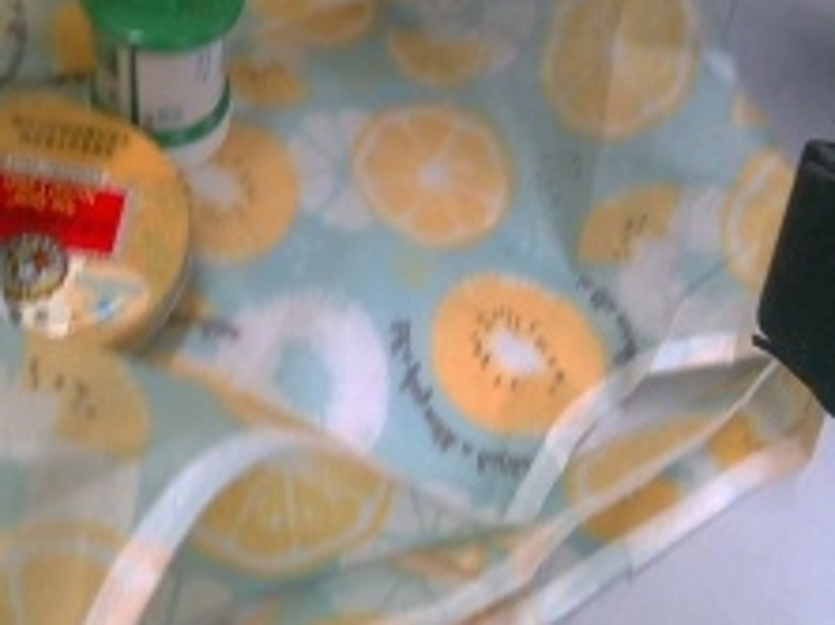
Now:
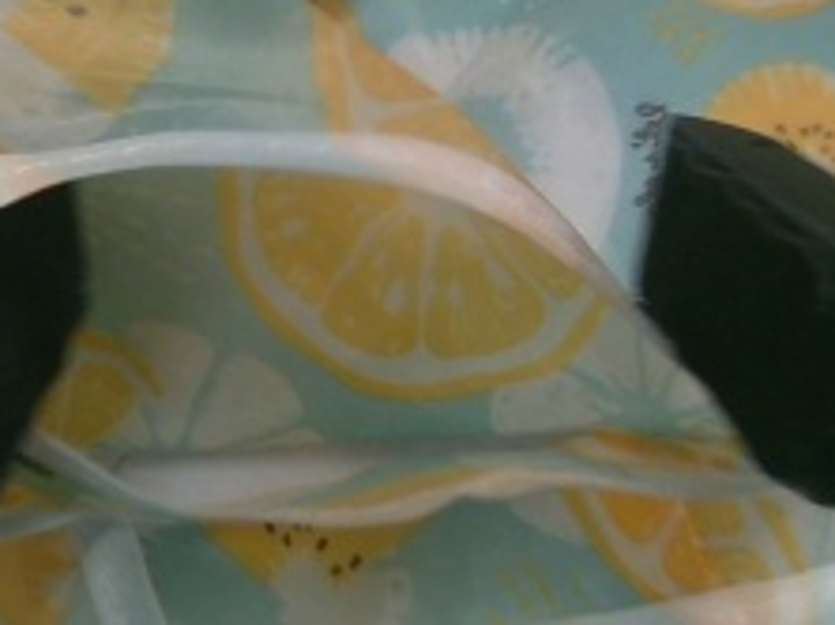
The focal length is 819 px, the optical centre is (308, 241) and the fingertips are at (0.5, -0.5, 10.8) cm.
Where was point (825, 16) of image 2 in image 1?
[496, 235]
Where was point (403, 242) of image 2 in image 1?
[273, 491]
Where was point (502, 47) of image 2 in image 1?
[303, 303]
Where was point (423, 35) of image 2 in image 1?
[252, 305]
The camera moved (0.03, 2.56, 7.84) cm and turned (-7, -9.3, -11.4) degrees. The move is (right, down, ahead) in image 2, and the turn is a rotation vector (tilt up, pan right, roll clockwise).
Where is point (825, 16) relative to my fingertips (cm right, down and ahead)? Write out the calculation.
In image 1: (496, 235)
Lens distortion: small
With the camera's turn undone = (496, 235) rotated by (7, 9.3, 11.4) degrees = (651, 185)
Parallax in x = 651 − 825 = -174 px
Pixels from centre = 651 − 308 = 343 px
Depth = (focal length × move right − pixels from centre × move ahead) ÷ parallax = (819 × 0.03 − 343 × 7.84) ÷ (-174) = (24.57 − 2689.12) ÷ (-174) = -2664.55 ÷ (-174) = 15.3 cm
Right of the camera = (x − centre x) × depth ÷ focal length = (825 − 308) × 15.3 ÷ 819 = 9.7 cm
Down from the camera = (y − centre y) × depth ÷ focal length = (16 − 241) × 15.3 ÷ 819 = -4.2 cm
From the fingertips = (right, down, depth) − fingertips = (9.7, -4.2, 15.3) − (0.5, -0.5, 10.8) = (9.2, -3.7, 4.5) cm
Between the fingers? no
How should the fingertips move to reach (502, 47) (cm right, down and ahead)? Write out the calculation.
In image 1: (303, 303)
Lens distortion: small
With the camera's turn undone = (303, 303) rotated by (7, 9.3, 11.4) degrees = (434, 214)
Parallax in y = 214 − 47 = 167 px
Pixels from centre = 214 − 241 = -27 px
Depth = (focal length × move down − pixels from centre × move ahead) ÷ parallax = (819 × 2.56 − (-27) × 7.84) ÷ 167 = (2096.64 − (-211.68)) ÷ 167 = 2308.32 ÷ 167 = 13.8 cm
Right of the camera = (x − centre x) × depth ÷ focal length = (502 − 308) × 13.8 ÷ 819 = 3.3 cm
Down from the camera = (y − centre y) × depth ÷ focal length = (47 − 241) × 13.8 ÷ 819 = -3.3 cm
From the fingertips = (right, down, depth) − fingertips = (3.3, -3.3, 13.8) − (0.5, -0.5, 10.8) = (2.8, -2.8, 3.0) cm
Between the fingers? no
